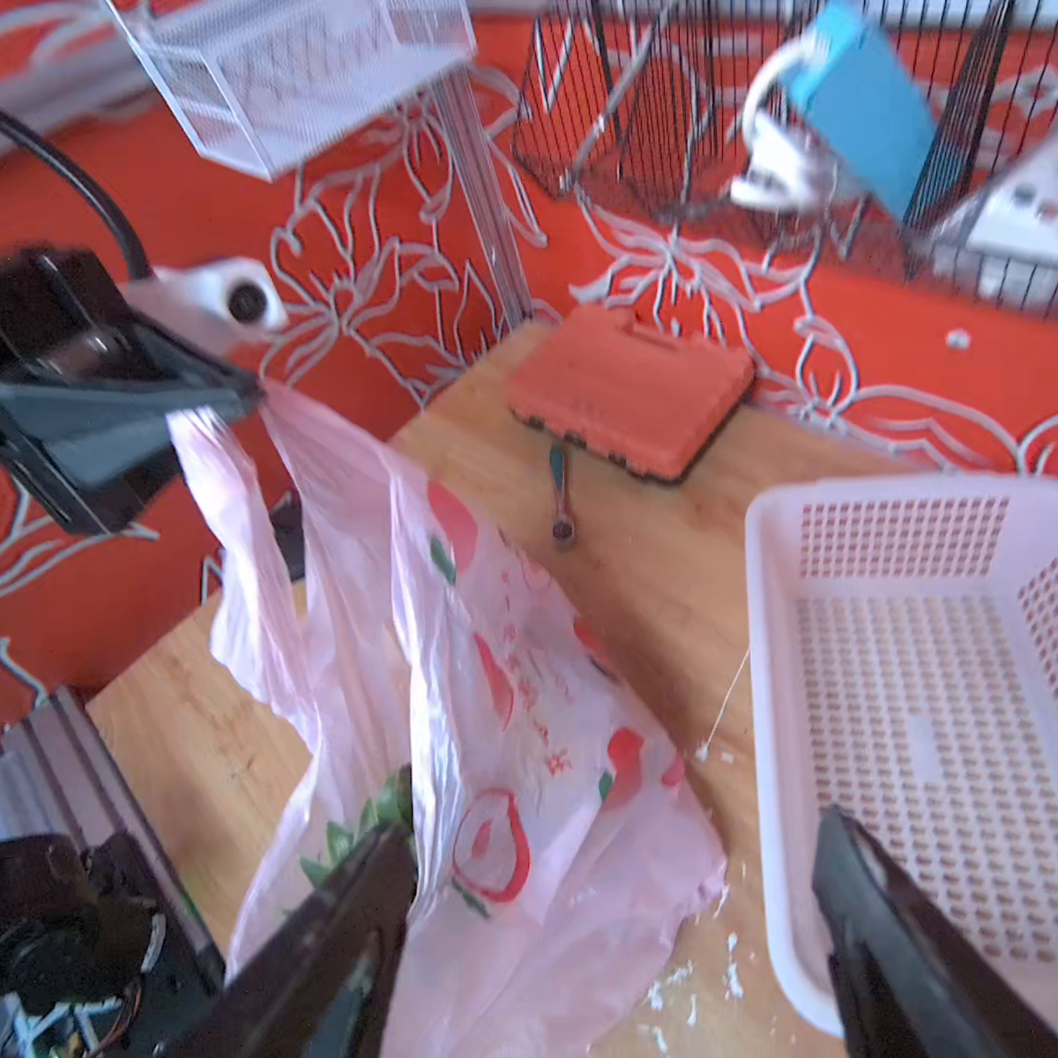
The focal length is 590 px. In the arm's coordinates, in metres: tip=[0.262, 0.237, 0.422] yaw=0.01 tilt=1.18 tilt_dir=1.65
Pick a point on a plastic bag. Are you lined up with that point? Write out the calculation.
Plastic bag: pixel (573, 809)
Going straight down, the gripper lands at: (714, 1016)
Error right in the image ≈ -0.059 m
Error up in the image ≈ 0.070 m
Image right, in the arm's axes = (cos(yaw), sin(yaw)) = (cos(0.01), sin(0.01)) = (1.000, 0.010)
Image up, in the arm's axes = (-sin(yaw), cos(yaw)) = (-0.010, 1.000)
Move = error right × image right + error up × image up = -0.059 × (1.000, 0.010) + 0.070 × (-0.010, 1.000) = (-0.060, 0.069) m
Target = tip + move = (0.262, 0.237) + (-0.060, 0.069) = (0.202, 0.306) m
Length of the move = √((-0.060)² + 0.069²) = 0.091 m
Lined up (within 0.02 m)? 0.091 ≥ 0.02, so no
